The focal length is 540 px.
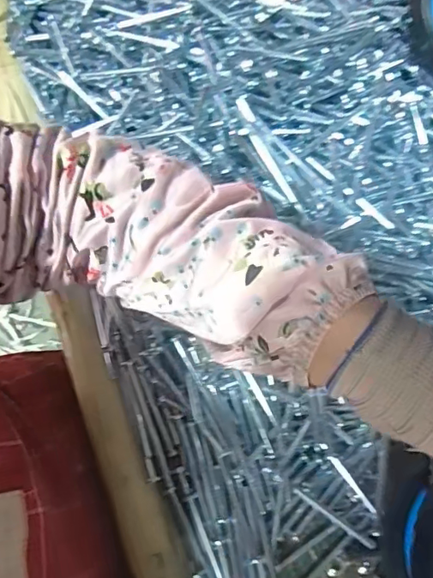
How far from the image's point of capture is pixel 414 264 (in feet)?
1.315

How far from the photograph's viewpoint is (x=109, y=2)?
0.495 metres

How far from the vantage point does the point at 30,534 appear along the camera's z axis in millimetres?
295

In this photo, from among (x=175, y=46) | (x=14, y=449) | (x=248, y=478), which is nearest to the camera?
(x=14, y=449)

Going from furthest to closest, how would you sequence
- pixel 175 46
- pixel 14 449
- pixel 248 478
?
1. pixel 175 46
2. pixel 248 478
3. pixel 14 449

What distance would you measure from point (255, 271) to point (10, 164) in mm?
137

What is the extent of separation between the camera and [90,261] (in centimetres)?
29.7

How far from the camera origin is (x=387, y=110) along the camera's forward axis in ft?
1.330

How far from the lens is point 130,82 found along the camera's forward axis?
1.498 ft

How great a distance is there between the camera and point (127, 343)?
418 mm

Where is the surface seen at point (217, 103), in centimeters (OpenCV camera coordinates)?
(0.2, -13.8, 42.1)

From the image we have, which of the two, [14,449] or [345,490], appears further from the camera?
[345,490]

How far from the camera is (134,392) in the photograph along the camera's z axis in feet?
1.340

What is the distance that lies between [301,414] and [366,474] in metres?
0.065

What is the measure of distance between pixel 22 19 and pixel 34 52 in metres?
0.050

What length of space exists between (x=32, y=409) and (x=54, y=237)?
0.521ft

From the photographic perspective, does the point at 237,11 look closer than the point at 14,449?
No

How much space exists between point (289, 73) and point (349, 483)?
12.30 inches

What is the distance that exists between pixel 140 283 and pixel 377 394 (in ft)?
0.446

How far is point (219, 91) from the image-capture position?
422 millimetres

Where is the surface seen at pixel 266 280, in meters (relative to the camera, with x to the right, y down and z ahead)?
(0.024, -0.003, 0.250)

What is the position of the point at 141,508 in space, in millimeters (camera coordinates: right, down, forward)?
(-53, 159, 374)

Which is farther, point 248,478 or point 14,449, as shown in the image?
point 248,478
